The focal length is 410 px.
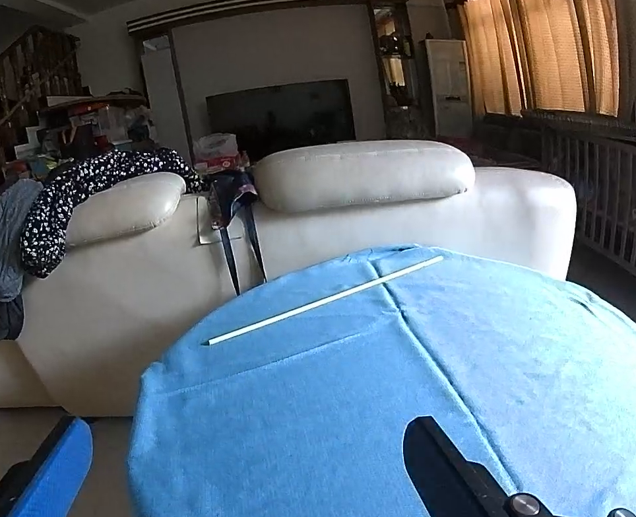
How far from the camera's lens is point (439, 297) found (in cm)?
74.9

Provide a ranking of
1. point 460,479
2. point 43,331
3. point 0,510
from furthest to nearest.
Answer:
point 43,331, point 460,479, point 0,510

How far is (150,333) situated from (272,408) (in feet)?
2.011

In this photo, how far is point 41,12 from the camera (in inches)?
119.62

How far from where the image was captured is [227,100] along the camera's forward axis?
4322 millimetres

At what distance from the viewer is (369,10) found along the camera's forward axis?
4.229 meters

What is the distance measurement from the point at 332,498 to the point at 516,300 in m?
0.540

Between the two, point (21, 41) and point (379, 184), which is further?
point (21, 41)

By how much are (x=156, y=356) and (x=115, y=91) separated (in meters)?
4.293

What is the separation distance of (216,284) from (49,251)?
1.357ft

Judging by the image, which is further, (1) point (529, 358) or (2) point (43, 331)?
(2) point (43, 331)

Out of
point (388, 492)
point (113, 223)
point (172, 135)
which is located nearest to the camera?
point (388, 492)

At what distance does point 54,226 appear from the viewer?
0.794 metres

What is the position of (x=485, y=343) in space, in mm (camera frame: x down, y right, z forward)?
(125, 270, 597)

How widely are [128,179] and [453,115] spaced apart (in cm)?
427.7

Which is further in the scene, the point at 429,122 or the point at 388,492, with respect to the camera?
the point at 429,122

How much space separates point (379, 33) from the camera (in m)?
4.343

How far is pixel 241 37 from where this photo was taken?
13.752ft

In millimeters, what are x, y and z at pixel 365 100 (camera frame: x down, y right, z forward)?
(-1879, 614, 4579)

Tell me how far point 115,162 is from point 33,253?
30.6 centimetres

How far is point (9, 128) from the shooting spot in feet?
8.282

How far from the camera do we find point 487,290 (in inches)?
30.00

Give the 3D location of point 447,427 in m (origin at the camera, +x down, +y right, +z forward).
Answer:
(0.195, 0.163, 0.440)
